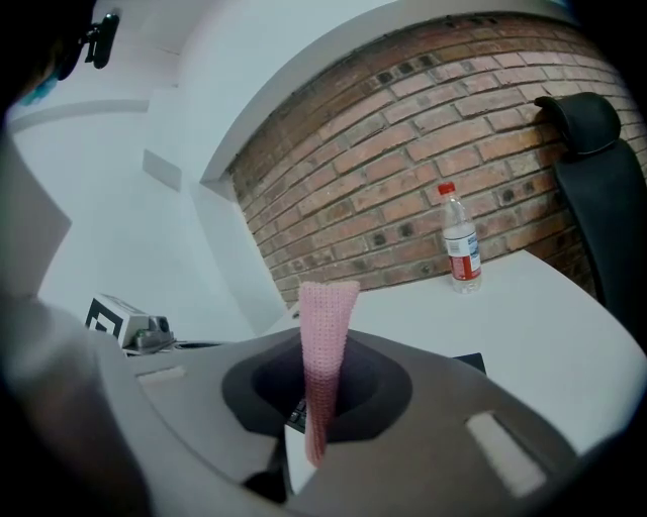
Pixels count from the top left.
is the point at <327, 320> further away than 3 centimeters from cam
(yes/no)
yes
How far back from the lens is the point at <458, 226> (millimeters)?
225 millimeters
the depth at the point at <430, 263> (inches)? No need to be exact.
14 inches
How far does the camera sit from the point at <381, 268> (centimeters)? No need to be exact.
44 centimeters
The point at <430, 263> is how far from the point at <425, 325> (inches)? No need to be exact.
8 inches
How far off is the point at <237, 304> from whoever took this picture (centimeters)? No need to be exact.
56 centimeters
